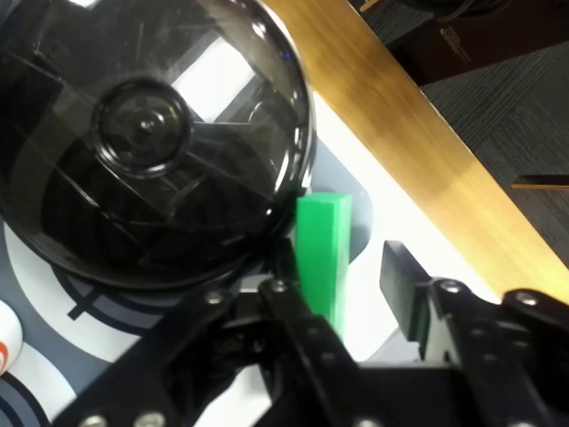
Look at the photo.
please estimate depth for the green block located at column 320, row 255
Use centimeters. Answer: I'd estimate 14.9 cm.
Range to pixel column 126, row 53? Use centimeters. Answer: That's 14.3 cm.
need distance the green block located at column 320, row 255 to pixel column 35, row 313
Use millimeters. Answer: Straight line: 112 mm.
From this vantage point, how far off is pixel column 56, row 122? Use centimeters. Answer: Looks like 14.2 cm.
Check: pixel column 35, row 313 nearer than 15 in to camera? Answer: yes
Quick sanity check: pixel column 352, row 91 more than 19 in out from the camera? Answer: yes
